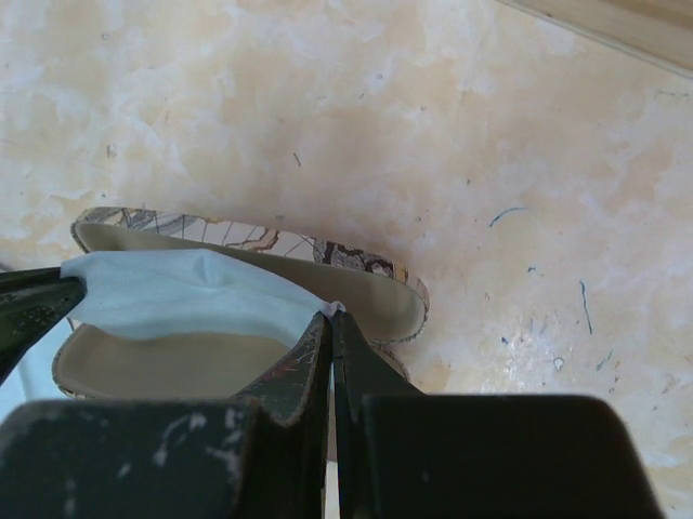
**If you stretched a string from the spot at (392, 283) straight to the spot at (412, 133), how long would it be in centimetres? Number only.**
8.5

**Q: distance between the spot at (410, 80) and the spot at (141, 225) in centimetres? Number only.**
13.7

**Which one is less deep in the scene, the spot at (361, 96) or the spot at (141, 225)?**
spot at (141, 225)

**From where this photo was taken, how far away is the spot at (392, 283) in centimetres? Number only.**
15.5

